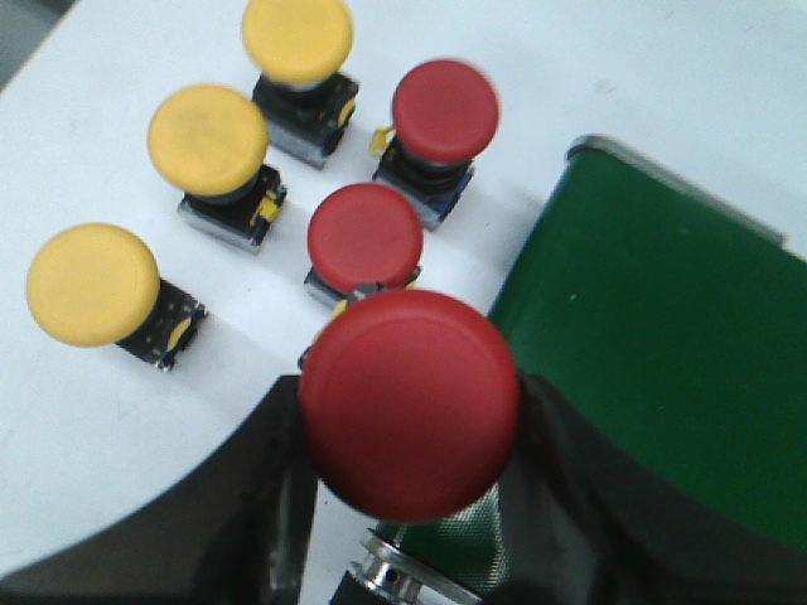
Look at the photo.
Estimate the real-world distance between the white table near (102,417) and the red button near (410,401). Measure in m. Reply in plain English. The vector from the white table near (102,417) to the red button near (410,401) has a length of 0.194 meters.
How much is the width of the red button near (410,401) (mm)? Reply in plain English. The red button near (410,401) has a width of 39 millimeters.
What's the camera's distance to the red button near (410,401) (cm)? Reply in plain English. The range from the camera to the red button near (410,401) is 10.7 centimeters.
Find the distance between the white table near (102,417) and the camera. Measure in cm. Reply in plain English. The white table near (102,417) has a depth from the camera of 25.3 centimeters.
